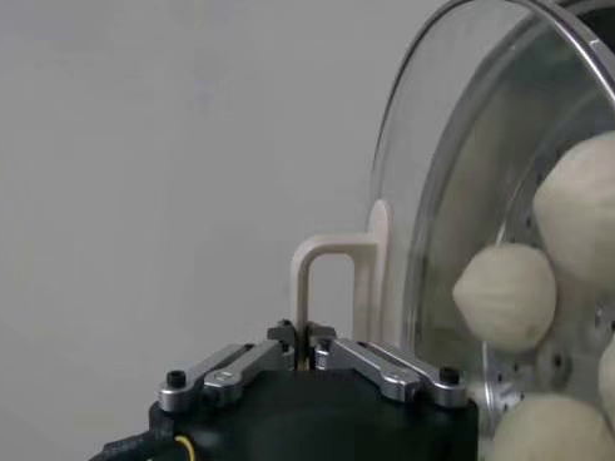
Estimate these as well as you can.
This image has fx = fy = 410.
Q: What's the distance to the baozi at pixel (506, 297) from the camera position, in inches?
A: 11.1 inches.
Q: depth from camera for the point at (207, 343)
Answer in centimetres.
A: 54.0 centimetres.
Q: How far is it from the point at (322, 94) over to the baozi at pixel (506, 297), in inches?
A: 13.4 inches.
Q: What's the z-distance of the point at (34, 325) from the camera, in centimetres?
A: 54.5 centimetres.
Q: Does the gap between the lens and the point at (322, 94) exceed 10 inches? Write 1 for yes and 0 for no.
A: 1
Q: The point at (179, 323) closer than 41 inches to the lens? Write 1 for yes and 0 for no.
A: 1
